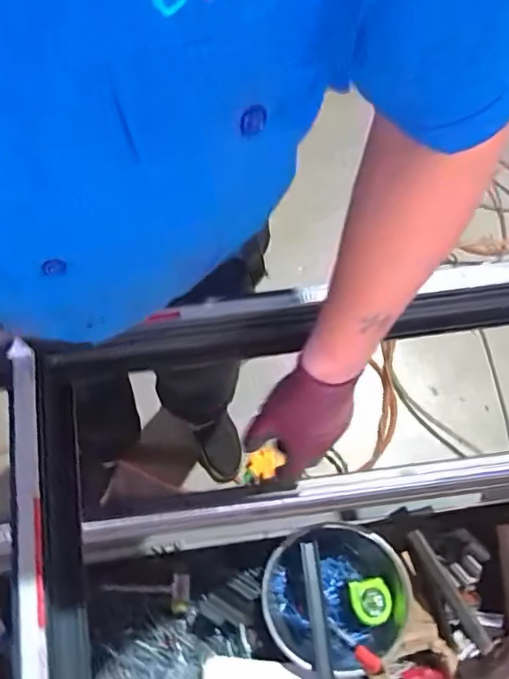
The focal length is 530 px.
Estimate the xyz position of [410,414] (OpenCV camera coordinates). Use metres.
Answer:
(0.457, 0.230, 1.569)

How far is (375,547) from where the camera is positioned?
80.5cm

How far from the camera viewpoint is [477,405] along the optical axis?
1608 millimetres

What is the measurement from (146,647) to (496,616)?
537mm

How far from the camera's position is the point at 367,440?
1508 mm

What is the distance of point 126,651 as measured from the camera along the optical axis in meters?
0.752

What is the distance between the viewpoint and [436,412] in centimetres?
163.5

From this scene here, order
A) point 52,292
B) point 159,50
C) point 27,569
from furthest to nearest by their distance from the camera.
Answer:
point 27,569 → point 52,292 → point 159,50

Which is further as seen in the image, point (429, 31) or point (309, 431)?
point (309, 431)

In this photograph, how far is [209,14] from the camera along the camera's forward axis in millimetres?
233

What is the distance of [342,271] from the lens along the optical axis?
1.521 feet

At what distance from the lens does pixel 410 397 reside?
1661mm

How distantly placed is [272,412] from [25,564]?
279 millimetres

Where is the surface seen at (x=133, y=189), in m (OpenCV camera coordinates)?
(-0.064, -0.077, 0.294)

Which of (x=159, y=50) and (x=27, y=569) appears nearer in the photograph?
(x=159, y=50)

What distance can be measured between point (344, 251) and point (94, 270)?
211 millimetres

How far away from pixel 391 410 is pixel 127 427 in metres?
0.763

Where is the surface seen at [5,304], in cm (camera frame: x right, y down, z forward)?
(-18.1, -2.3, 38.8)

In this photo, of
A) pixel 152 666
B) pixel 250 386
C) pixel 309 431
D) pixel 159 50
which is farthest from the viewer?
pixel 250 386

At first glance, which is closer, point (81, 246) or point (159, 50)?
point (159, 50)

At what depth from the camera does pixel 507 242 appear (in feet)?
6.014

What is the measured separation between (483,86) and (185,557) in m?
0.721

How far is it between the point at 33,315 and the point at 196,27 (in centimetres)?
25.5
